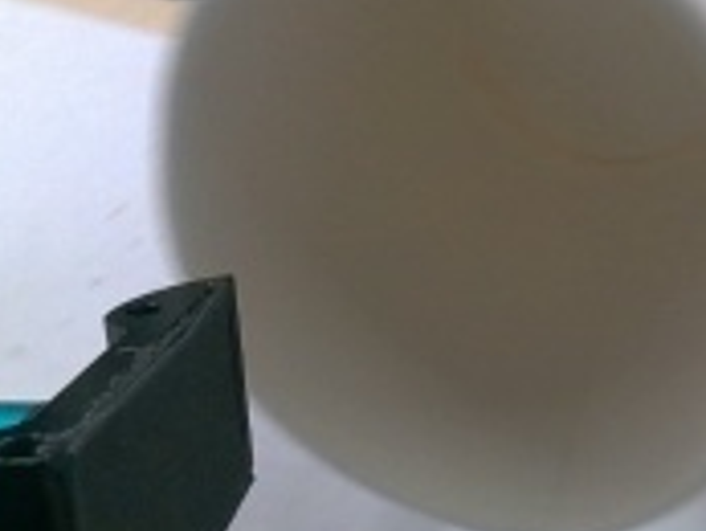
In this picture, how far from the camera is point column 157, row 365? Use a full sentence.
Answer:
The distance from the camera to point column 157, row 365 is 8.5 centimeters.
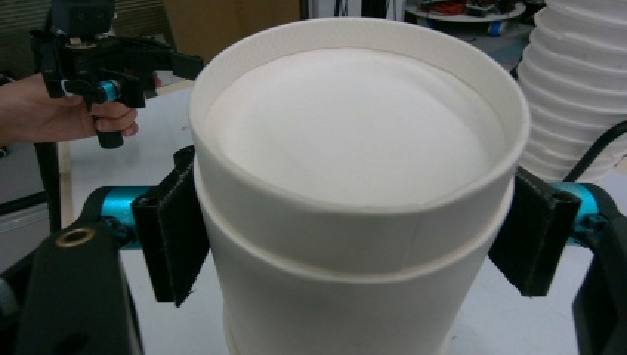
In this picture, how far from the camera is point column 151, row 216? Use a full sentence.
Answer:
The distance from the camera to point column 151, row 216 is 6.9 centimeters.
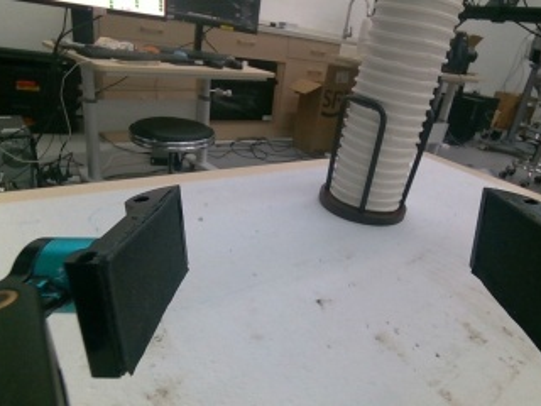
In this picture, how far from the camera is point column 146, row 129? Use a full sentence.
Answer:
The distance from the camera to point column 146, row 129 is 140.6 centimeters.
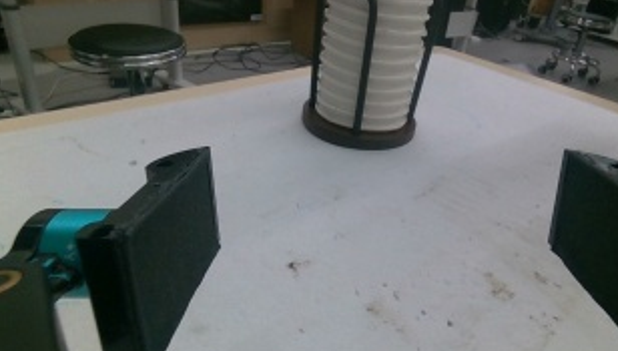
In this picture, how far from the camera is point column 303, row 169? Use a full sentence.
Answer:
The distance from the camera to point column 303, row 169 is 33.8 centimeters.
